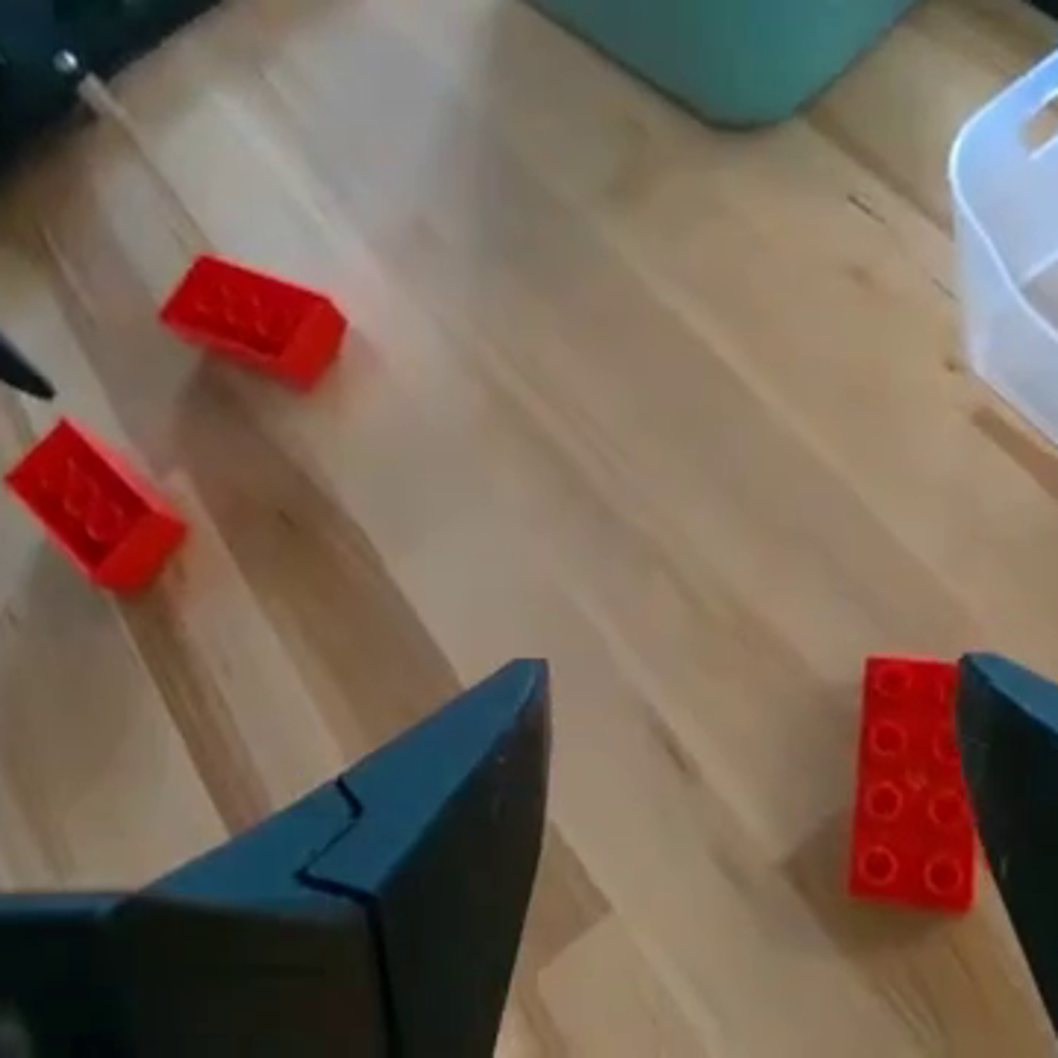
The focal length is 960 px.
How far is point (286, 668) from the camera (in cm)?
31.8
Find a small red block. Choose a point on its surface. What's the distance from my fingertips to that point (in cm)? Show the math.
Where the fingertips would meet: at (767, 696), depth ≈ 10.9 cm
Small red block: at (912, 821), depth ≈ 24.6 cm
Ahead = object depth - fingertip depth = 24.6 - 10.9 = 13.7 cm
Right of the fingertips ≈ 5.1 cm
Down from the fingertips ≈ 5.6 cm
Straight-line distance = sqrt(ahead^2 + right^2 + down^2) = sqrt(13.7^2 + 5.1^2 + 5.6^2) = 15.7 cm
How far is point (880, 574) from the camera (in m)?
0.293
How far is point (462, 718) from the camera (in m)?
0.088
